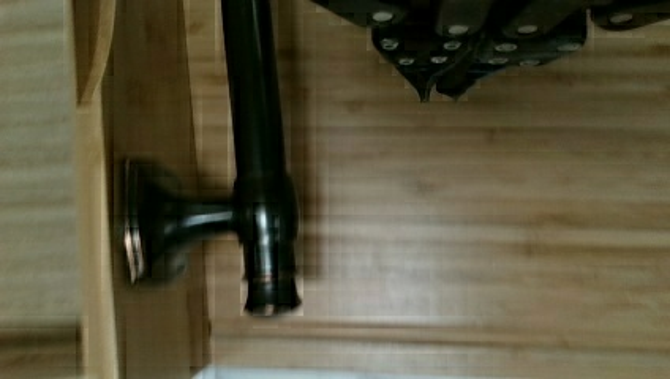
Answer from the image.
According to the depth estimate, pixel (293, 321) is 10 inches from the camera.
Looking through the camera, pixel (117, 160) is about 8 inches away.
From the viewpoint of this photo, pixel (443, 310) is 10 inches away.
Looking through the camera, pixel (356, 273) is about 10 inches away.
